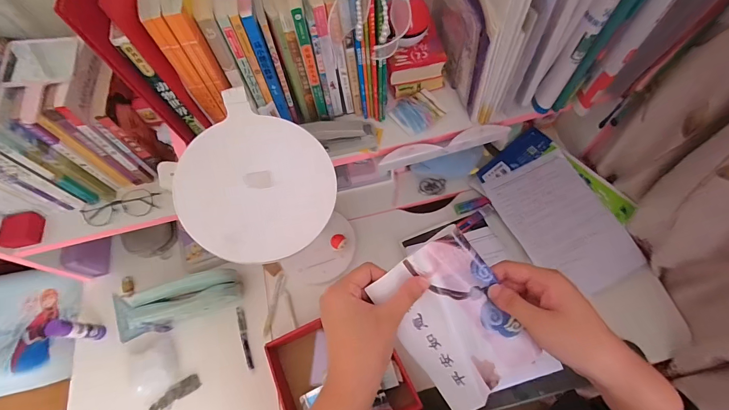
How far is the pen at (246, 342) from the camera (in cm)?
68.7
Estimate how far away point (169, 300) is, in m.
0.657
